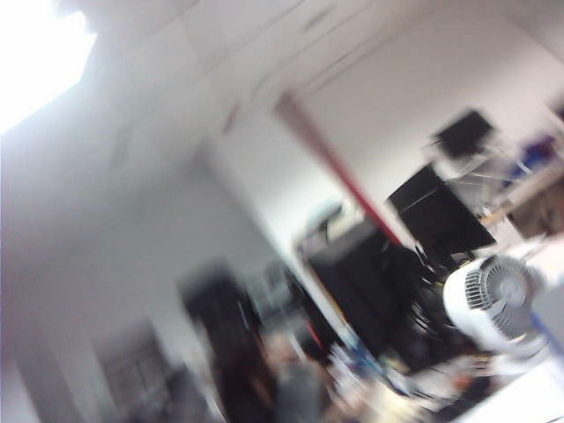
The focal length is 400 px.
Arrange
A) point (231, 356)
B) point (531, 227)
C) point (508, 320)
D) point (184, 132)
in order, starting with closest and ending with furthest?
point (508, 320), point (231, 356), point (184, 132), point (531, 227)

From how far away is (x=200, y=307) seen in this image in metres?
2.777

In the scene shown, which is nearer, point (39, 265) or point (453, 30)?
point (39, 265)

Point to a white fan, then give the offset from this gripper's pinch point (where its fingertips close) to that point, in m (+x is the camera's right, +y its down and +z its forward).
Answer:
[493,300], offset (0.489, 0.172, 0.840)

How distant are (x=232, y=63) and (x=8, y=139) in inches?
47.45

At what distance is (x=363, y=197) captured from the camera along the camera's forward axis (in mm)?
3111

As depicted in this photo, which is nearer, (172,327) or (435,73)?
(172,327)

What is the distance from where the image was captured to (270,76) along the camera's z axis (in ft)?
8.876

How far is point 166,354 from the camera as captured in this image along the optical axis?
2.839 m

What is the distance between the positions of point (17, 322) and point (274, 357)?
2.251 metres

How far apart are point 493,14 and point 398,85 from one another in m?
1.165

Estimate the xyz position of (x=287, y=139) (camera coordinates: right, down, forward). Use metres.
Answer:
(0.004, -0.533, 3.023)

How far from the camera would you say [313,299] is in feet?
9.238

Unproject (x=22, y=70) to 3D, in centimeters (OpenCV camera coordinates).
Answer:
(-99.5, -52.7, 150.8)

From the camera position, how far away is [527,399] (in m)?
0.740

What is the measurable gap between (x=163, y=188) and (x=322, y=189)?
1229mm

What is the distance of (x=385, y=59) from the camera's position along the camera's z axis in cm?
342.7

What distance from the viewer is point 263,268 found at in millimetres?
2990
